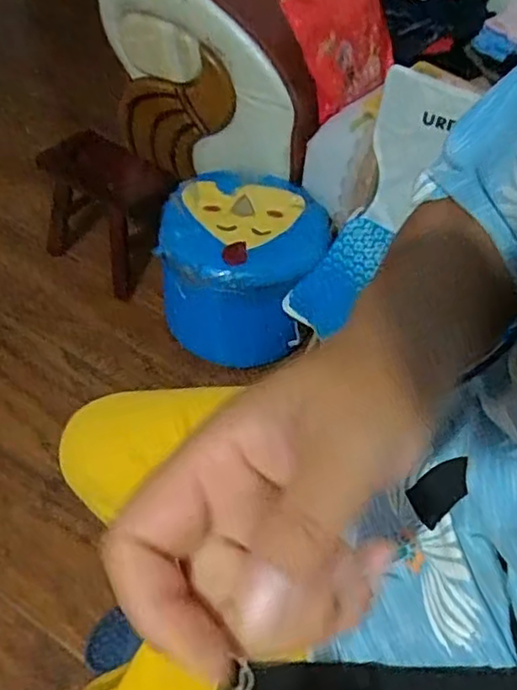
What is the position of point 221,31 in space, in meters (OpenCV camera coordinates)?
(-0.066, -0.563, 1.131)

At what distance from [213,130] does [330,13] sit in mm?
322

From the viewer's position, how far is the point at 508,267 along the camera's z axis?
34.5 centimetres

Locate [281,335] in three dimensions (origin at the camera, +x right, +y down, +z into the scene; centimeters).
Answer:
(4.4, -1.8, 117.2)

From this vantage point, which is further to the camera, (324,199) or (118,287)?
(118,287)

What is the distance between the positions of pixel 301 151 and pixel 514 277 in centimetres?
93.5

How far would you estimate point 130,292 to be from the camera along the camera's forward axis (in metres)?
1.357

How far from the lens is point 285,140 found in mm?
1210

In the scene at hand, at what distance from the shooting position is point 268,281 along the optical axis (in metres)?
1.079

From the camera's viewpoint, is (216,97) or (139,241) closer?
(216,97)

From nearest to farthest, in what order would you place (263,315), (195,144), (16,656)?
(16,656) < (263,315) < (195,144)

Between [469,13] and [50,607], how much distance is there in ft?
4.394

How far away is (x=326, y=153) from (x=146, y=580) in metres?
1.118

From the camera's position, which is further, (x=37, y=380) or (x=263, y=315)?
(x=37, y=380)

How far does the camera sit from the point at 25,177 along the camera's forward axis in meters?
1.540

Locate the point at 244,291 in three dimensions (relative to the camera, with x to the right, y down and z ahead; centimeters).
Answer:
(-2.3, -9.1, 107.6)

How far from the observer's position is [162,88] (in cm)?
130.0

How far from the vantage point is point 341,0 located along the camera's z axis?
3.543 feet

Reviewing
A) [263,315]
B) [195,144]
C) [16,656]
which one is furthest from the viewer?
[195,144]

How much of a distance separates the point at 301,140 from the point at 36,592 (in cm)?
90.2

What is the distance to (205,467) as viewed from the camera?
0.180 meters

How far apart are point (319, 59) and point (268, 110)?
0.486 feet

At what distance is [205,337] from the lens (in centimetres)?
113.7
